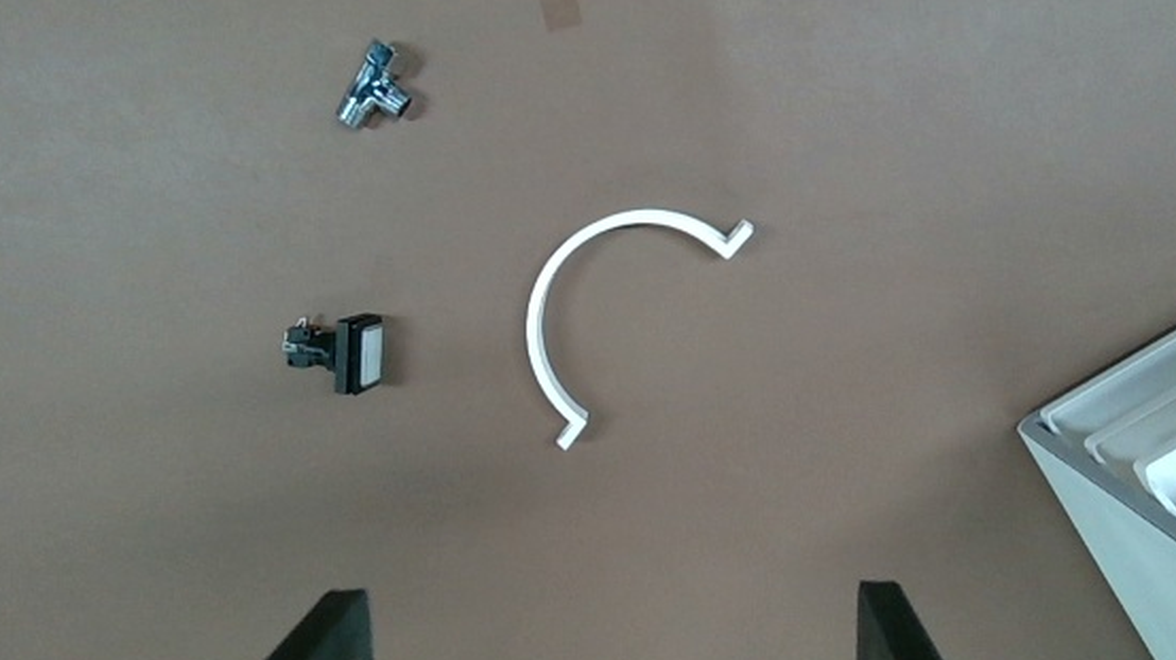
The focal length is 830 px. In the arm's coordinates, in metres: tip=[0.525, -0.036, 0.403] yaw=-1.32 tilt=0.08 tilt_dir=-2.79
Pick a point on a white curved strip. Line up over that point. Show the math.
White curved strip: pixel (648, 217)
Going straight down, the gripper lands at: (651, 286)
Gap right in the picture ≈ -0.001 m
Gap up in the picture ≈ 0.048 m
Picture right, in the arm's axes = (cos(yaw), sin(yaw)) = (cos(-1.32), sin(-1.32)) = (0.248, -0.969)
Picture up, in the arm's axes = (-sin(yaw), cos(yaw)) = (0.969, 0.248)
Move = gap right × picture right + gap up × picture up = -0.001 × (0.248, -0.969) + 0.048 × (0.969, 0.248) = (0.046, 0.013) m
New position = tip + move = (0.525, -0.036) + (0.046, 0.013) = (0.571, -0.023) m
Length of the move = √(0.046² + 0.013²) = 0.048 m
Already lined up (within 0.02 m)? 0.048 ≥ 0.02, so no
